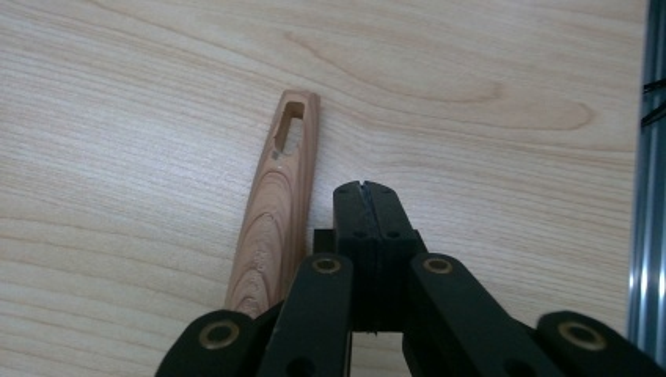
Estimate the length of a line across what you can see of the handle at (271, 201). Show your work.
Physical span ~ 2.2 cm
Edge pixels: (249, 196), (309, 210)
Span in the image = sqrt((309 - 249)**2 + (210 - 196)**2) = 62 px
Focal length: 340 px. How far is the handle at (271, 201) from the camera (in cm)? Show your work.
Depth = focal length * physical span / span in the image = 340 * 2.2 / 62 = 12.1 cm
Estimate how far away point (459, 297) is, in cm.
6.2
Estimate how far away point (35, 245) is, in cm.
12.9
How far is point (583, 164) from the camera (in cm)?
14.4
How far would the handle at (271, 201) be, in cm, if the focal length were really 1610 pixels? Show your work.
Depth = focal length * physical span / span in the image = 1610 * 2.2 / 62 = 57.1 cm
